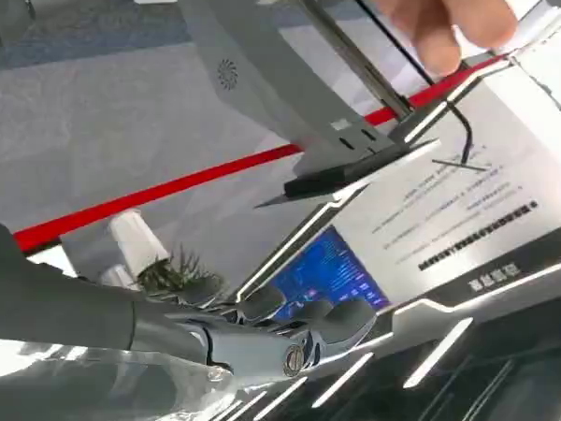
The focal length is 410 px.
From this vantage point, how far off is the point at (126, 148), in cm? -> About 217.2 cm from the camera.
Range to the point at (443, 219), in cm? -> That's 533.5 cm.
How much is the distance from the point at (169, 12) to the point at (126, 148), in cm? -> I get 83.0 cm.
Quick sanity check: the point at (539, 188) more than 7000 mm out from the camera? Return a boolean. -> false
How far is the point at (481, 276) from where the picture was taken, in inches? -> About 203.8 in from the camera.
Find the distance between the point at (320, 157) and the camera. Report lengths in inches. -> The depth is 43.1 in.
